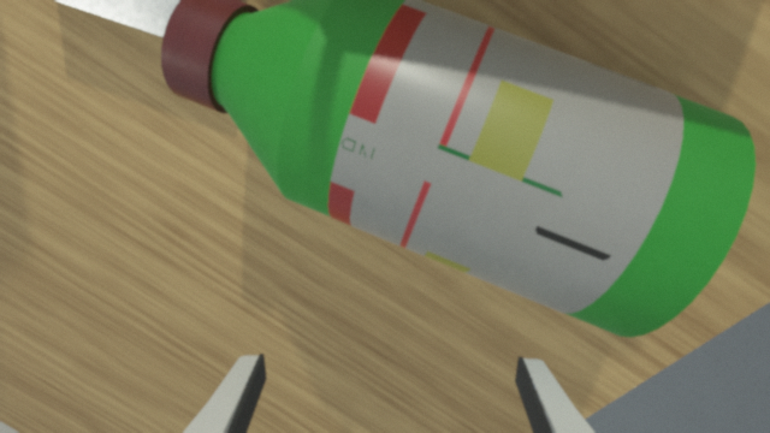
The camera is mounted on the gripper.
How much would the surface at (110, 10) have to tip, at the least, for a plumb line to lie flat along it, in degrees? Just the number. 90
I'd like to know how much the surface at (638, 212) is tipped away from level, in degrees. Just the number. 23
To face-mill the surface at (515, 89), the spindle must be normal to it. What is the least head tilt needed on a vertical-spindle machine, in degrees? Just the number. 52
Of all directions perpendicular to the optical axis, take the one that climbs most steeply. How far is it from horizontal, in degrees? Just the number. 32
